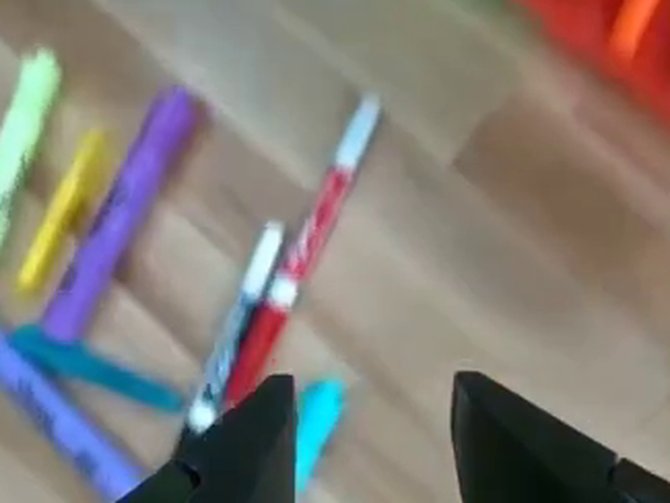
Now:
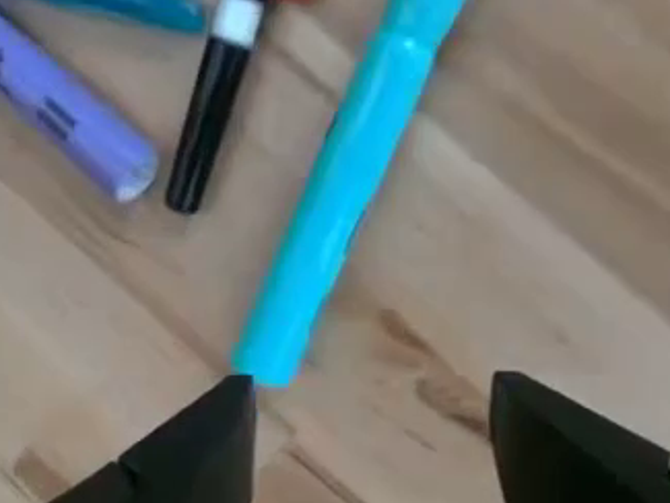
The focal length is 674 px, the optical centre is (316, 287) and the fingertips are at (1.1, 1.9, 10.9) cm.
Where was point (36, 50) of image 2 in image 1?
[76, 413]
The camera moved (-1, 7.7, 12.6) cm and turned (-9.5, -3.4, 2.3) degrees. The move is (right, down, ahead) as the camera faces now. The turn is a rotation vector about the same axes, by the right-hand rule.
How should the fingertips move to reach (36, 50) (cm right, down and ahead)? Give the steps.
Match in image 1: (76, 413)
Lens distortion: small
Without the rotation = (76, 413) rotated by (9.5, 3.4, -2.3) degrees = (127, 307)
Shift in y = 307 - 50 = 257 px
Pixels from centre = 307 - 287 = 20 px
Depth = (focal length * move down - pixels from centre * move ahead) / shift = (674 * 7.7 - 20 * 12.6) / 257 = (5189.8 - 252) / 257 = 4937.8 / 257 = 19.2 cm
Right of the camera = (x - centre x) * depth / focal length = (36 - 316) * 19.2 / 674 = -8.0 cm
Down from the camera = (y - centre y) * depth / focal length = (50 - 287) * 19.2 / 674 = -6.8 cm
Offset = (right, down, depth) - fingertips = (-8.0, -6.8, 19.2) - (1.1, 1.9, 10.9) = (-9.1, -8.7, 8.3) cm
Is that point where the fingertips would close? no
